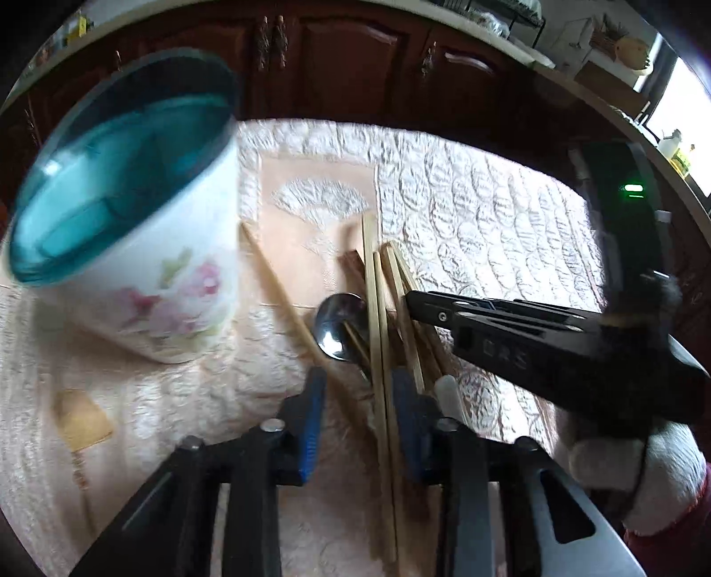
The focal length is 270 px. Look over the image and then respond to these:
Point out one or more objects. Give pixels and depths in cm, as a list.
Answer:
- floral holder (129,222): 5.2 cm
- bench (489,213): 24.9 cm

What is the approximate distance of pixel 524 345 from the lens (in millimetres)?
76

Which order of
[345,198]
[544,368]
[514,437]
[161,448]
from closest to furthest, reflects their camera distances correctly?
[544,368]
[161,448]
[514,437]
[345,198]

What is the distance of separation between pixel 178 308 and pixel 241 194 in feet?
0.446

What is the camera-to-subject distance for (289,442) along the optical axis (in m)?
0.077

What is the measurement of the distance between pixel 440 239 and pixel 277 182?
0.488ft

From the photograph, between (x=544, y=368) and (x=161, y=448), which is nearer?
(x=544, y=368)

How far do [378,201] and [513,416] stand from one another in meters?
0.203

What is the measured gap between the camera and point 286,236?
7.76 inches

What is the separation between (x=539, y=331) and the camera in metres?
0.078

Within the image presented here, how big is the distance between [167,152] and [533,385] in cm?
18.0

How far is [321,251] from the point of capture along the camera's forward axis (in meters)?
0.198

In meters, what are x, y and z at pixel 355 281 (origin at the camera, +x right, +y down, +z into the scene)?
(0.001, -0.017, 0.192)

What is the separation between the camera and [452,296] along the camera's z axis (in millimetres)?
155

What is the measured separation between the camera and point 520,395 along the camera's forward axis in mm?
173

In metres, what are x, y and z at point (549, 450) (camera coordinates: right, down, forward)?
(0.150, 0.113, 0.149)

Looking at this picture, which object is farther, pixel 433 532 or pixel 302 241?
pixel 302 241

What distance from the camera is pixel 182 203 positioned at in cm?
6.4
